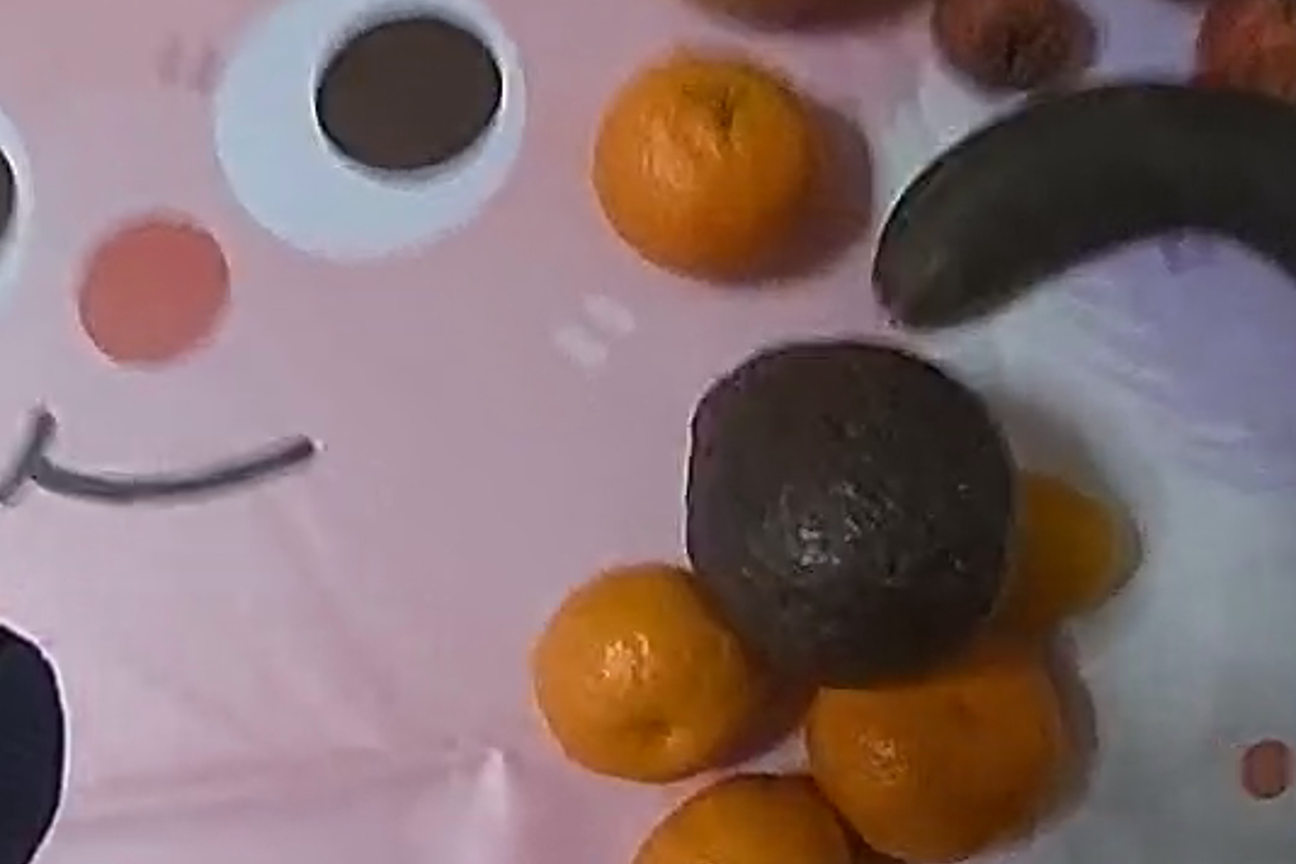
**Question:** If someone pokes the right side of the dark banana from the camera's perspective, does it slide closer or farther with respect to the dark avocado?
[A] farther [B] closer
**Answer:** B

**Question:** If this photo were mirrored horizontally, would the dark banana appear to the right or left of the lone mandarin at pixel (709, 166)?
[A] right [B] left
**Answer:** B

**Question:** If the dark avocado were shoved to the left across the picture, would it head toward the middle or the edge?
[A] the middle [B] the edge
**Answer:** A

